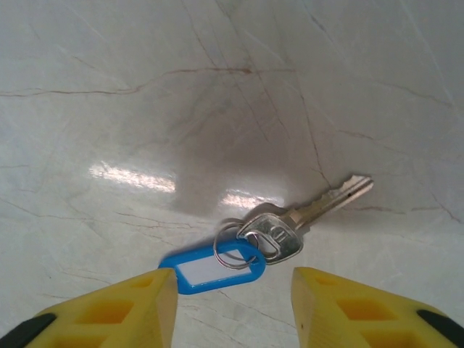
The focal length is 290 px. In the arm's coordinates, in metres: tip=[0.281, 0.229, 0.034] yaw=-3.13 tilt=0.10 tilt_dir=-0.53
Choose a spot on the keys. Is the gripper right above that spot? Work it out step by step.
Keys: at (279, 233)
Spot straight below the gripper: (237, 244)
Error right in the image ≈ 0.015 m
Error up in the image ≈ 0.006 m
Image right, in the arm's axes = (cos(yaw), sin(yaw)) = (cos(-3.13), sin(-3.13)) = (-1.000, -0.012)
Image up, in the arm's axes = (-sin(yaw), cos(yaw)) = (0.012, -1.000)
Move = error right × image right + error up × image up = 0.015 × (-1.000, -0.012) + 0.006 × (0.012, -1.000) = (-0.015, -0.006) m
New position = tip + move = (0.281, 0.229) + (-0.015, -0.006) = (0.266, 0.223) m
Length of the move = √((-0.015)² + (-0.006)²) = 0.016 m
Lined up (within 0.02 m)? 0.016 < 0.02, so yes
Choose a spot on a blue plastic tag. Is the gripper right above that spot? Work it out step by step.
Blue plastic tag: at (210, 270)
Spot straight below the gripper: (237, 244)
Error right in the image ≈ -0.012 m
Error up in the image ≈ -0.015 m
Image right, in the arm's axes = (cos(yaw), sin(yaw)) = (cos(-3.13), sin(-3.13)) = (-1.000, -0.012)
Image up, in the arm's axes = (-sin(yaw), cos(yaw)) = (0.012, -1.000)
Move = error right × image right + error up × image up = -0.012 × (-1.000, -0.012) + (-0.015) × (0.012, -1.000) = (0.012, 0.015) m
New position = tip + move = (0.281, 0.229) + (0.012, 0.015) = (0.293, 0.244) m
Length of the move = √(0.012² + 0.015²) = 0.019 m
Lined up (within 0.02 m)? 0.019 < 0.02, so yes
